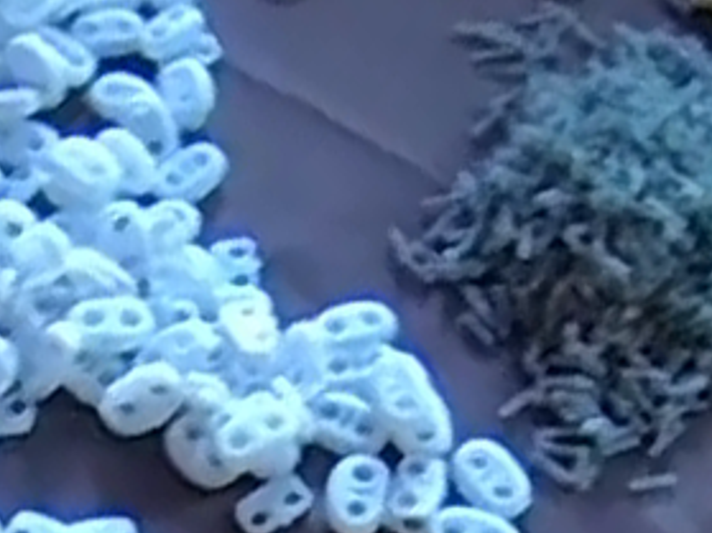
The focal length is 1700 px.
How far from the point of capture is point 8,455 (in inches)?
17.54

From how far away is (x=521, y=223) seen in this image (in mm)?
465

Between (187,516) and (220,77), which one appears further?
(220,77)

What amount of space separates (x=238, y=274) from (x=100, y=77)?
0.08 meters

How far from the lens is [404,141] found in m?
0.51

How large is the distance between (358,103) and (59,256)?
11.0 centimetres

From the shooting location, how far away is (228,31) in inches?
20.74

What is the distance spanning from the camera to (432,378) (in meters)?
0.44

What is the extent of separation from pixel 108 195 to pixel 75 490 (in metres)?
0.09

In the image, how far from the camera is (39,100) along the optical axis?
1.638 feet

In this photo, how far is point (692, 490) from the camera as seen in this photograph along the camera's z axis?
43.3 cm

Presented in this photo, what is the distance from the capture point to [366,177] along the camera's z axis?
1.620ft

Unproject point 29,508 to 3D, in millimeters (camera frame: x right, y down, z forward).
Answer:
(-83, 62, 429)

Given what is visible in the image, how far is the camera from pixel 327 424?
0.44 metres

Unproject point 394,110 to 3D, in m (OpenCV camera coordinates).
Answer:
(0.011, -0.047, 0.512)

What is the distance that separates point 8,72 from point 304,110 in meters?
0.09

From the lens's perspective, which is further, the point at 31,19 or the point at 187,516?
the point at 31,19

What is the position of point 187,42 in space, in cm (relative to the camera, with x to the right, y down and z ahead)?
(-5.1, -6.8, 51.6)

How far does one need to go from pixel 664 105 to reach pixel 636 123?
0.01 metres

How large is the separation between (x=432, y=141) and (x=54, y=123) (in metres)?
0.11
